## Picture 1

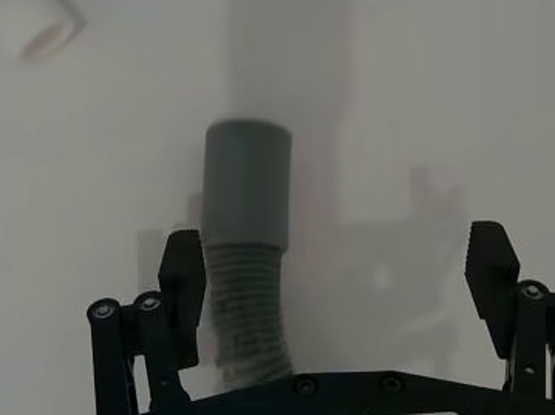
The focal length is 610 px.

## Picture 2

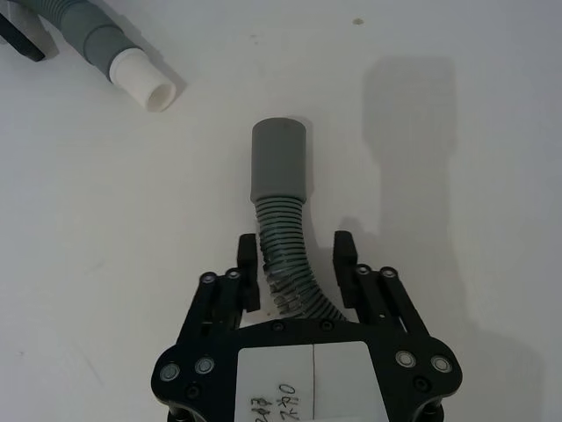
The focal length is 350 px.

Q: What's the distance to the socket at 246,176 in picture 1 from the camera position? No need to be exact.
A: 21 cm.
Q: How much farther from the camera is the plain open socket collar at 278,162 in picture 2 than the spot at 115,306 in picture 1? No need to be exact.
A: 2 cm.
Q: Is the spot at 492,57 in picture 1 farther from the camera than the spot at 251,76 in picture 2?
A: Yes.
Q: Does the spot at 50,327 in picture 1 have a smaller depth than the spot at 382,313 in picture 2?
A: No.
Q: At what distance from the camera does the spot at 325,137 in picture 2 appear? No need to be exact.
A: 20 cm.
